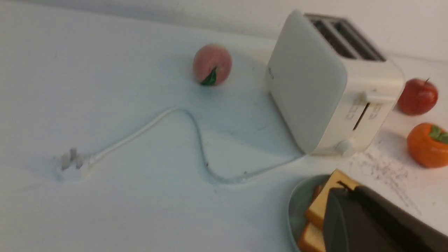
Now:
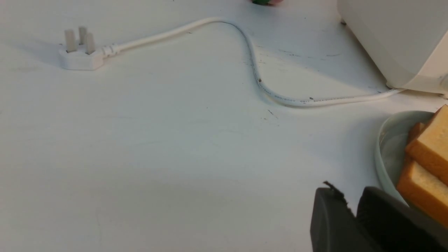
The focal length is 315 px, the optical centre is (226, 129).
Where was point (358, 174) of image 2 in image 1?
[277, 231]
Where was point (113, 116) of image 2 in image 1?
[103, 216]
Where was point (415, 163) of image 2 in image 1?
[310, 224]
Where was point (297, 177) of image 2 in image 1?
[234, 242]
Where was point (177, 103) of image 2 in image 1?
[147, 196]
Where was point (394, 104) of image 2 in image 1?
[306, 165]
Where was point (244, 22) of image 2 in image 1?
[193, 107]
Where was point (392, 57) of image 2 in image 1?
[302, 131]
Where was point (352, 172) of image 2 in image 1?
[272, 231]
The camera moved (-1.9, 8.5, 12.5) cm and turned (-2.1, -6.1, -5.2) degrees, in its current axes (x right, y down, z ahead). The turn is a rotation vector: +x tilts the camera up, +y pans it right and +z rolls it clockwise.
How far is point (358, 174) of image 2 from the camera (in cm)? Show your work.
Same point in image 1: (277, 231)
Lens distortion: small
Corrected for the turn = (277, 231) rotated by (2.1, 6.1, 5.2) degrees = (302, 226)
Disparity in x = 302 - 358 = -56 px
Pixels from centre = 302 - 226 = 76 px
Depth = (focal length × move right - pixels from centre × move ahead) / disparity = (315 × (-1.9) - 76 × 12.5) / (-56) = (-598.5 - 950) / (-56) = -1548.5 / (-56) = 27.7 cm
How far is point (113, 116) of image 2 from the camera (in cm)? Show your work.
Same point in image 1: (103, 216)
Lens distortion: small
Corrected for the turn = (103, 216) rotated by (2.1, 6.1, 5.2) degrees = (135, 191)
Disparity in y = 191 - 116 = 75 px
Pixels from centre = 191 - 129 = 62 px
Depth = (focal length × move down - pixels from centre × move ahead) / disparity = (315 × 8.5 - 62 × 12.5) / 75 = (2677.5 - 775) / 75 = 1902.5 / 75 = 25.4 cm
